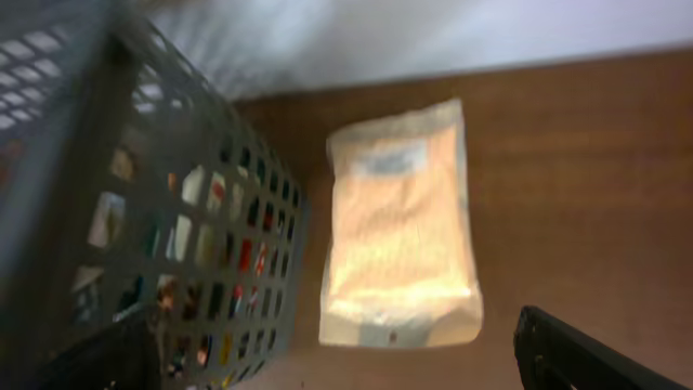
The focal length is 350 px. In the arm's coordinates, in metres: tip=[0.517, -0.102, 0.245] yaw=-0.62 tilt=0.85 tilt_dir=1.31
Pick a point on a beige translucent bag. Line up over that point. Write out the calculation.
Beige translucent bag: at (401, 301)
Going straight down, the gripper lands at: (445, 323)
Offset right in the picture ≈ -0.037 m
Offset up in the picture ≈ 0.019 m
Picture right, in the arm's axes = (cos(yaw), sin(yaw)) = (cos(-0.62), sin(-0.62)) = (0.814, -0.581)
Picture up, in the arm's axes = (-sin(yaw), cos(yaw)) = (0.581, 0.814)
Move = offset right × picture right + offset up × picture up = -0.037 × (0.814, -0.581) + 0.019 × (0.581, 0.814) = (-0.019, 0.037) m
New position = tip + move = (0.517, -0.102) + (-0.019, 0.037) = (0.498, -0.065) m
Length of the move = √((-0.019)² + 0.037²) = 0.042 m
Lined up to begin with (within 0.02 m)? 0.042 ≥ 0.02, so no
